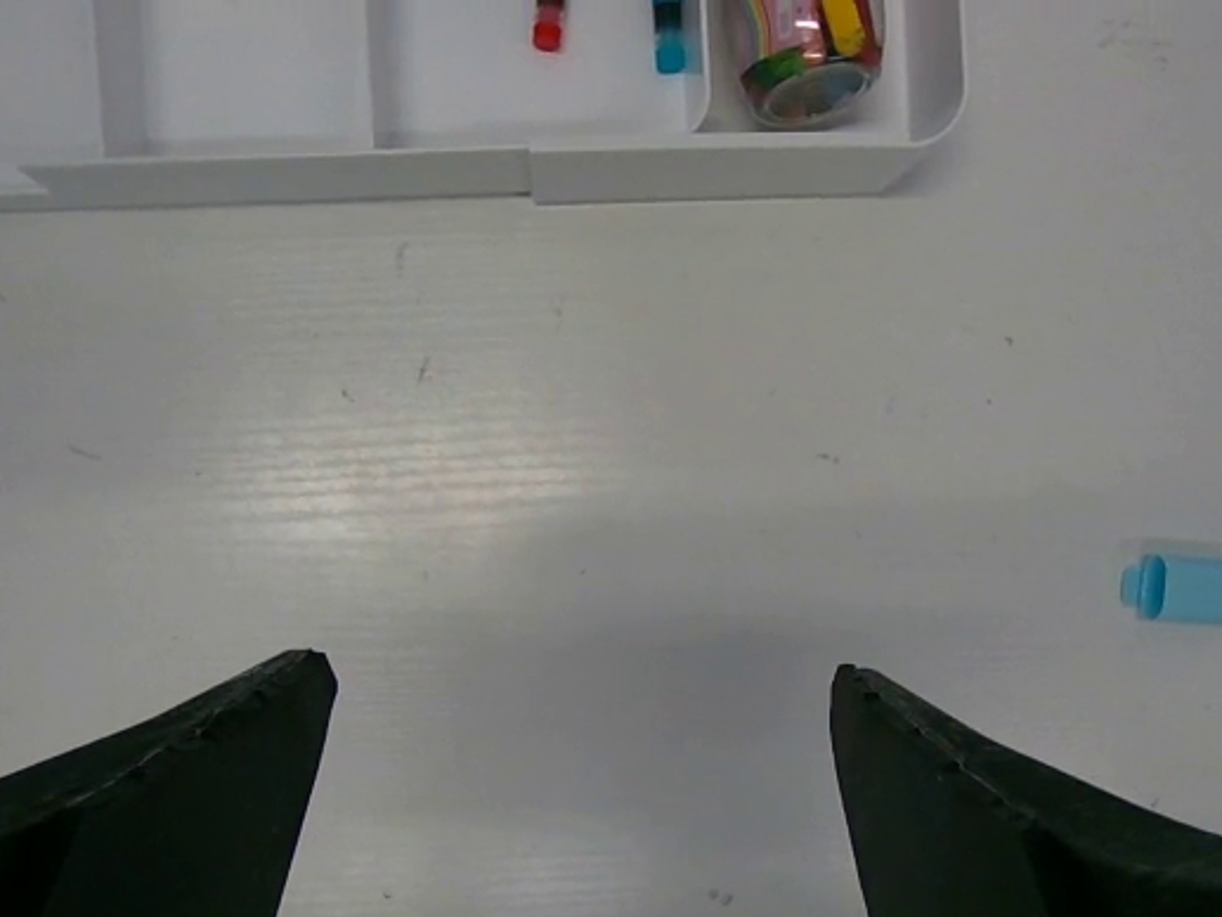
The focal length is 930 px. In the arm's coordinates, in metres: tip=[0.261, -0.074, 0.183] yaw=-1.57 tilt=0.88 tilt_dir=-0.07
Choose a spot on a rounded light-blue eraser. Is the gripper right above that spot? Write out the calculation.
Rounded light-blue eraser: pixel (1171, 589)
Where the gripper would land: (553, 618)
Gap right in the picture: about 0.214 m
Gap up in the picture: about 0.013 m
Picture right, in the arm's axes = (cos(yaw), sin(yaw)) = (cos(-1.57), sin(-1.57)) = (0.001, -1.000)
Picture up, in the arm's axes = (-sin(yaw), cos(yaw)) = (1.000, 0.001)
Move = gap right * picture right + gap up * picture up = 0.214 * (0.001, -1.000) + 0.013 * (1.000, 0.001) = (0.013, -0.214) m
Target = tip + move = (0.261, -0.074) + (0.013, -0.214) = (0.274, -0.288) m
Distance to move = sqrt(0.013^2 + (-0.214)^2) = 0.214 m
Lined up (within 0.02 m)? 0.214 >= 0.02, so no
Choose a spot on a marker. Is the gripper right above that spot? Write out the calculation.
Marker: pixel (672, 41)
Where the gripper would land: (553, 618)
Gap right in the picture: about 0.037 m
Gap up in the picture: about 0.193 m
Picture right, in the arm's axes = (cos(yaw), sin(yaw)) = (cos(-1.57), sin(-1.57)) = (0.001, -1.000)
Picture up, in the arm's axes = (-sin(yaw), cos(yaw)) = (1.000, 0.001)
Move = gap right * picture right + gap up * picture up = 0.037 * (0.001, -1.000) + 0.193 * (1.000, 0.001) = (0.193, -0.037) m
Target = tip + move = (0.261, -0.074) + (0.193, -0.037) = (0.454, -0.111) m
Distance to move = sqrt(0.193^2 + (-0.037)^2) = 0.197 m
Lined up (within 0.02 m)? 0.197 >= 0.02, so no
